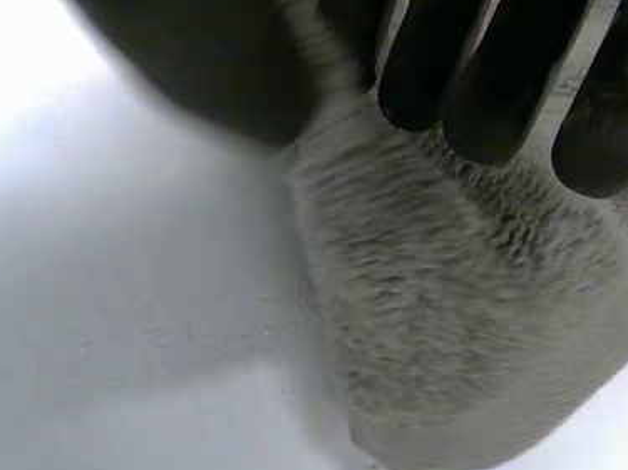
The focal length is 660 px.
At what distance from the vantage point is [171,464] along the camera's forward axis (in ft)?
0.687

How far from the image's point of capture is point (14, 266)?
0.686 ft

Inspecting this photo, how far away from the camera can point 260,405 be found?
0.221m

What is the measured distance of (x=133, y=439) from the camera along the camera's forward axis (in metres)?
0.208

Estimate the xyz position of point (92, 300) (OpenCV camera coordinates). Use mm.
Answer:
(-67, 19, 213)

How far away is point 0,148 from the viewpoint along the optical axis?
0.216 metres

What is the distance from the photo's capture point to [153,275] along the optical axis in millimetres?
221

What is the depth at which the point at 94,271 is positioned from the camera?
8.47 inches

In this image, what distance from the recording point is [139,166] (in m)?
0.227

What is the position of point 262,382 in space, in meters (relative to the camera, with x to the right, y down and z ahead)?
(-0.016, 0.048, 0.223)

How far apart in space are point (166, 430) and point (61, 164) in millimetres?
90

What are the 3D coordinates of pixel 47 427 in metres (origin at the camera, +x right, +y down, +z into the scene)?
(-0.074, 0.054, 0.201)

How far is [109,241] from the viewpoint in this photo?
0.219 meters
